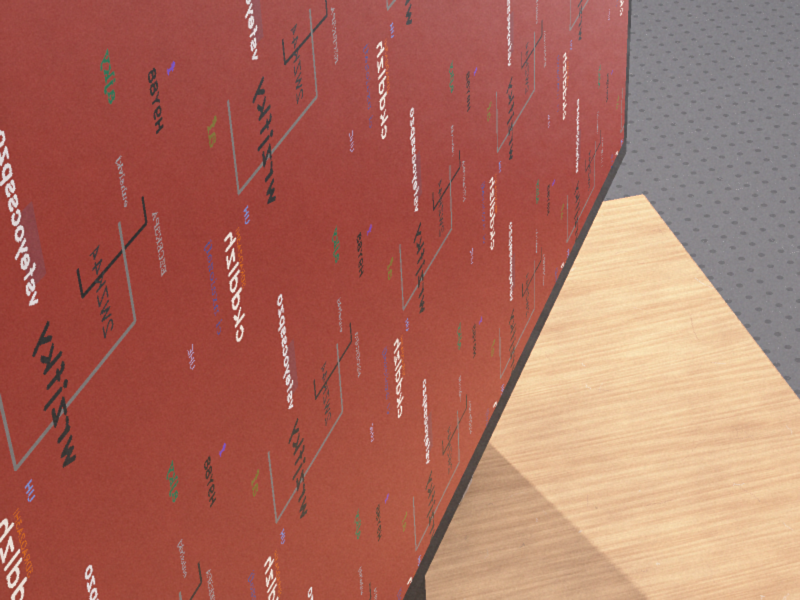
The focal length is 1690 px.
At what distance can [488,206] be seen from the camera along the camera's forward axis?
58.0 cm

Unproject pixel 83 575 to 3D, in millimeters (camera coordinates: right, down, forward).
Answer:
(-62, 54, 332)

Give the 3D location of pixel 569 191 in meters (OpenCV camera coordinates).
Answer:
(0.070, -0.045, 0.699)

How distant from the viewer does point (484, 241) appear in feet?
1.910

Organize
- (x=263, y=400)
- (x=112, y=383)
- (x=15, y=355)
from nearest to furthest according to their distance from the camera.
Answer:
(x=15, y=355) < (x=112, y=383) < (x=263, y=400)

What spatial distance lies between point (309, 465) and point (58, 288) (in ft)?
0.508

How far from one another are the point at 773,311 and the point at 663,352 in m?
1.623

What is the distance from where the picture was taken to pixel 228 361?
1.260 ft

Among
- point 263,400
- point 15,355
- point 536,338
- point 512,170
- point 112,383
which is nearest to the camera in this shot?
point 15,355

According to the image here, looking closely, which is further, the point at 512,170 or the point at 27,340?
the point at 512,170

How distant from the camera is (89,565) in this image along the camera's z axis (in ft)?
1.094

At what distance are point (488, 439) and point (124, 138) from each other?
13.27 inches

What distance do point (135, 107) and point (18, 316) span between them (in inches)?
2.03

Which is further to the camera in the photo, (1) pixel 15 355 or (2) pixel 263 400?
(2) pixel 263 400

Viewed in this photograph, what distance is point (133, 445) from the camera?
34.4 centimetres

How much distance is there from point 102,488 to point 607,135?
46.3 cm

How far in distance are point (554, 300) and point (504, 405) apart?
0.241 ft

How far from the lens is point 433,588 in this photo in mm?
784

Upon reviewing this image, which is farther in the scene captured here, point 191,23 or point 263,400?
point 263,400

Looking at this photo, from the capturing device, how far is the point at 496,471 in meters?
0.850

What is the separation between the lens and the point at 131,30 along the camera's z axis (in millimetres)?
315

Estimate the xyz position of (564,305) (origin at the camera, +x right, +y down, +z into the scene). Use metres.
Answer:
(0.094, 0.003, 0.966)

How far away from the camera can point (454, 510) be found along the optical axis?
23.73 inches
